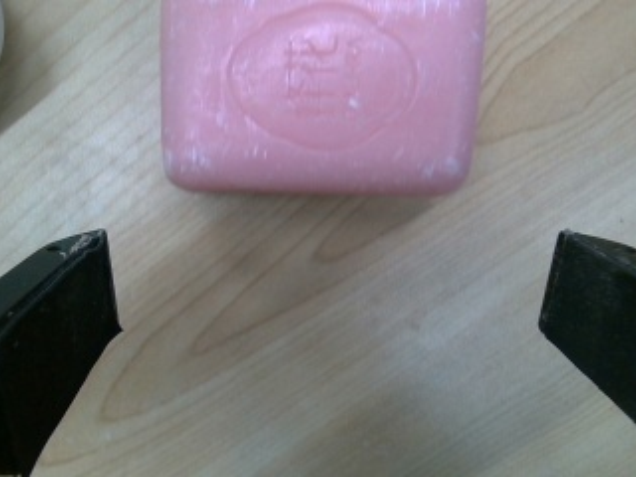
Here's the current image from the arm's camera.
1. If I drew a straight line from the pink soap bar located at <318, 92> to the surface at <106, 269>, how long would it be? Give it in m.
About 0.06 metres.
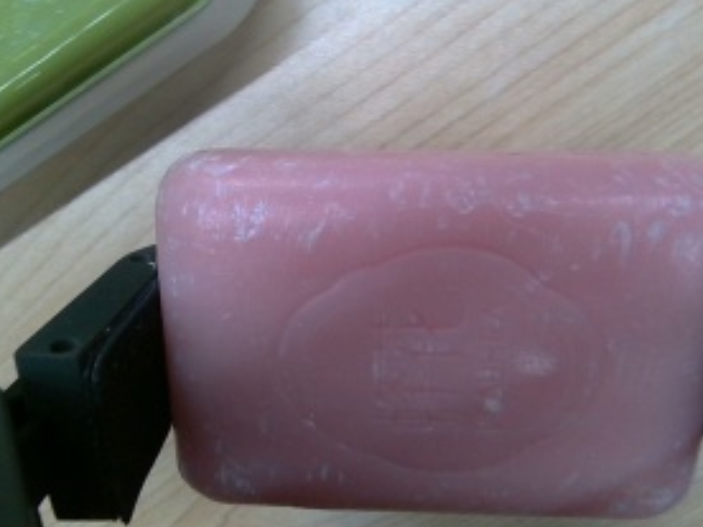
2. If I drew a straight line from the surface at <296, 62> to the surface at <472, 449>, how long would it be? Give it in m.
About 0.09 metres.
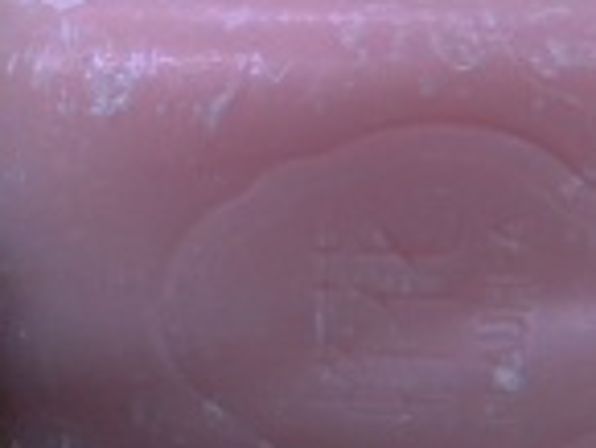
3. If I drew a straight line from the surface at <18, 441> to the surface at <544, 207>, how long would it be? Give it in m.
About 0.05 metres.
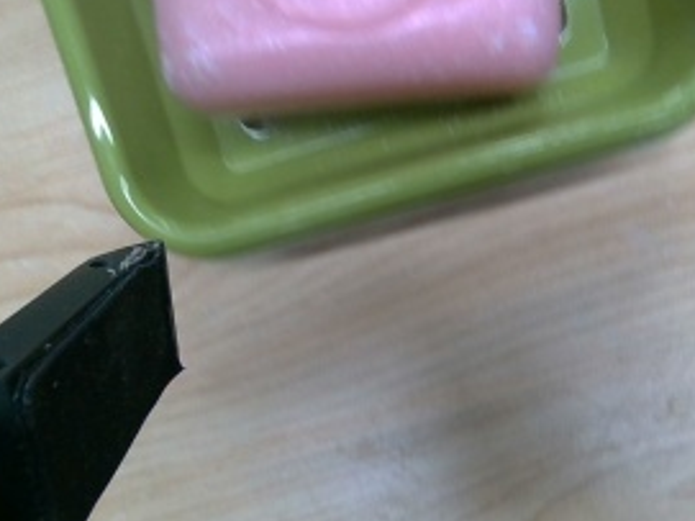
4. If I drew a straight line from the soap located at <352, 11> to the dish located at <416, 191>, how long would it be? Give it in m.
About 0.03 metres.
